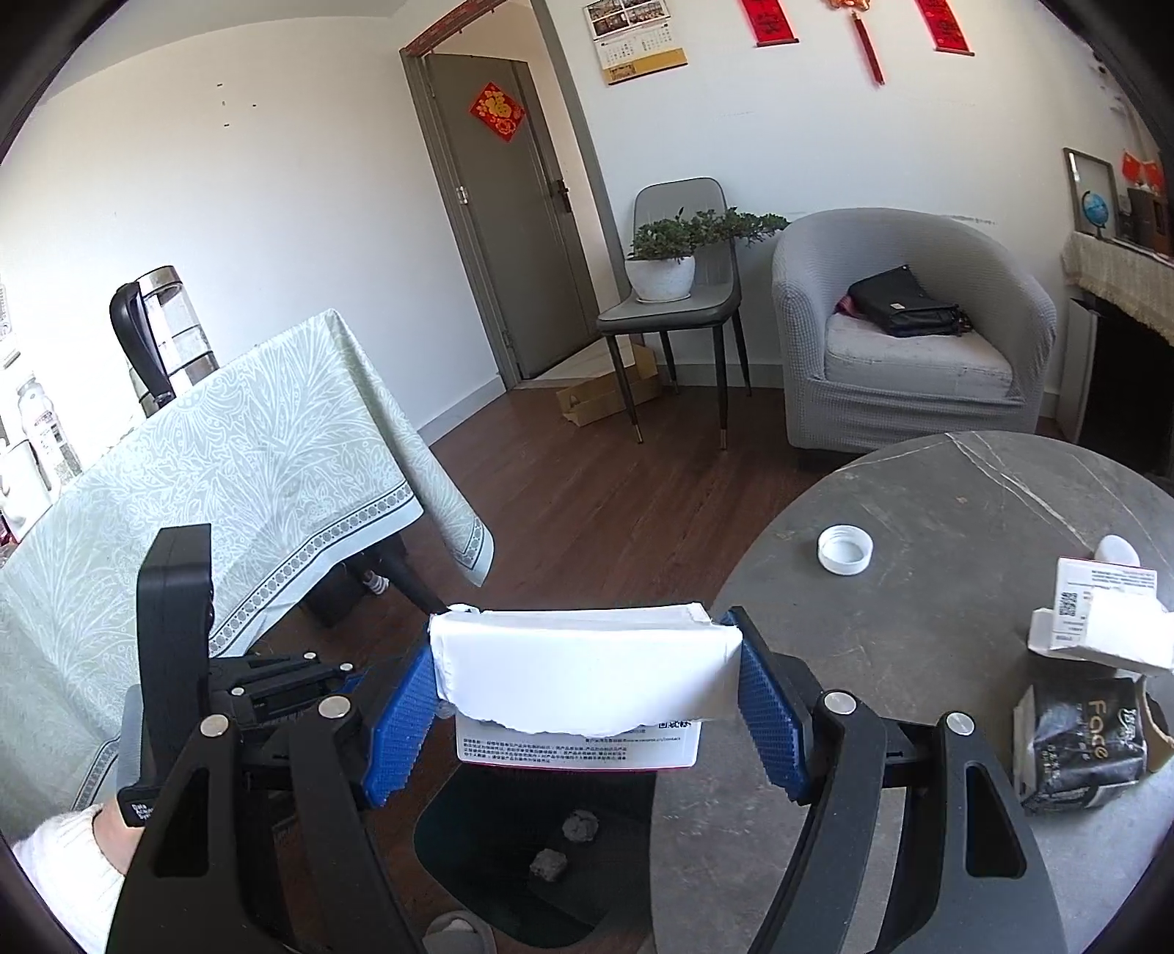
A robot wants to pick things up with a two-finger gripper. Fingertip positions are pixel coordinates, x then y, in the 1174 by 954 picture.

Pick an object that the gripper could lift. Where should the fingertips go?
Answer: [[799, 547], [888, 560]]

